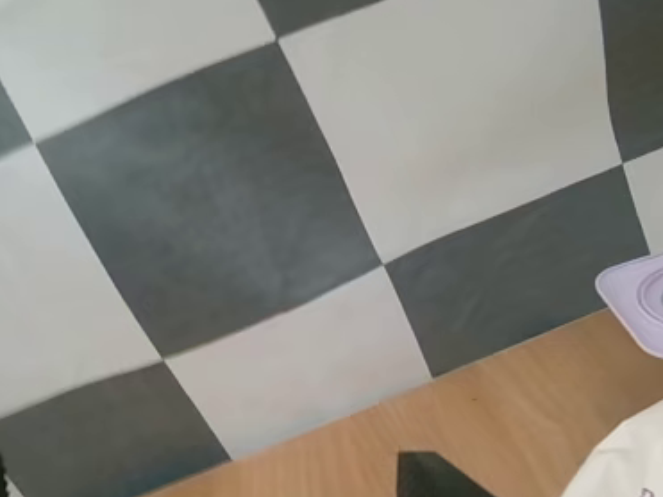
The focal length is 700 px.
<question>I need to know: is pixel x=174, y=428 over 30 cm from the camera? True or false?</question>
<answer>true</answer>
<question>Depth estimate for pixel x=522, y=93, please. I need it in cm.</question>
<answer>40 cm</answer>
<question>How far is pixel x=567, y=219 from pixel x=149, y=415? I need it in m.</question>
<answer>0.30 m</answer>
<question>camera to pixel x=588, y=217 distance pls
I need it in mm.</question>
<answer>438 mm</answer>
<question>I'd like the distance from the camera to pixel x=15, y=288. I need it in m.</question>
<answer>0.42 m</answer>
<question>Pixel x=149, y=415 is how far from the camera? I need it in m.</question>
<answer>0.46 m</answer>
